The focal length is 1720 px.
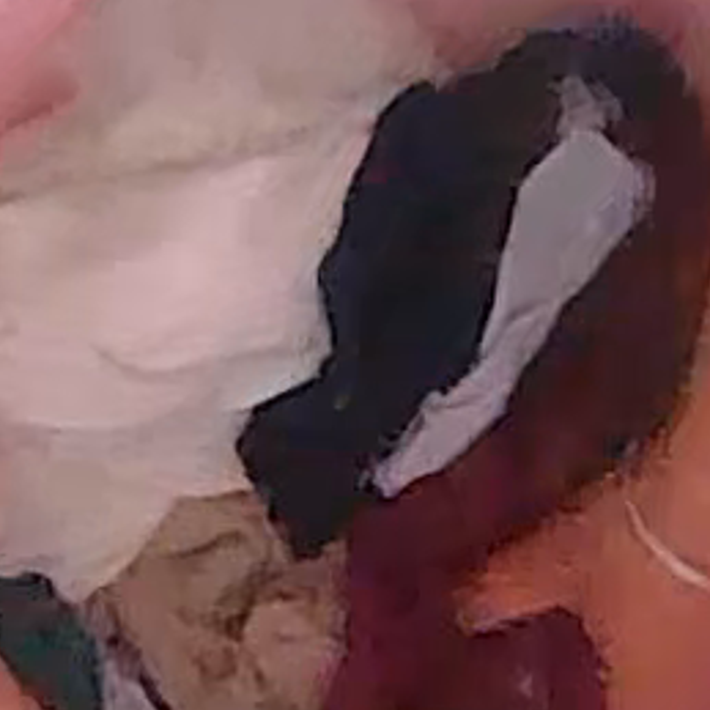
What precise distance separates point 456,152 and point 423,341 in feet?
0.18

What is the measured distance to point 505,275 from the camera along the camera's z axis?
0.48m

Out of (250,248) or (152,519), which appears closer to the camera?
(250,248)

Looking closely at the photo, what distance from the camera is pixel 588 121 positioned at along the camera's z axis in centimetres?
48.2

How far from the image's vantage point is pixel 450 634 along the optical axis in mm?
525

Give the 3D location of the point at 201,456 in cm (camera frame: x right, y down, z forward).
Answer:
(-4.7, 3.1, 53.0)

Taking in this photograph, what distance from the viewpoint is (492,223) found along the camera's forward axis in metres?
0.48

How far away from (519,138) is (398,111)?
0.114 ft

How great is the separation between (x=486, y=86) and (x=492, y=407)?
0.09 metres

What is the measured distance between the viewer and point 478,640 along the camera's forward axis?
1.717 feet

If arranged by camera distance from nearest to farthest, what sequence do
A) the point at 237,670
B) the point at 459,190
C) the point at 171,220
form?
the point at 171,220, the point at 459,190, the point at 237,670

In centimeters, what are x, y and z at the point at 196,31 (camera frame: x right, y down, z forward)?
(-4.3, -8.7, 45.9)

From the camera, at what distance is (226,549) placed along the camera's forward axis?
1.765ft

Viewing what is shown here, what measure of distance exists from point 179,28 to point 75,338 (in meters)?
0.09

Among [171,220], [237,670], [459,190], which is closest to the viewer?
[171,220]

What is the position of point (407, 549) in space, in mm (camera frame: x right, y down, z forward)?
(16, 59, 528)

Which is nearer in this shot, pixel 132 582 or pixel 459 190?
pixel 459 190

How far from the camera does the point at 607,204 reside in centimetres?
48.7

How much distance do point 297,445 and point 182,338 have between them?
81mm

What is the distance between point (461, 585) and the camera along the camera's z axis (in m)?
0.52

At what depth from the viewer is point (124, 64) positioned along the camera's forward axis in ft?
1.50

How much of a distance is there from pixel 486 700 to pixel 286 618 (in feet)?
0.22

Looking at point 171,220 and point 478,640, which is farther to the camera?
point 478,640
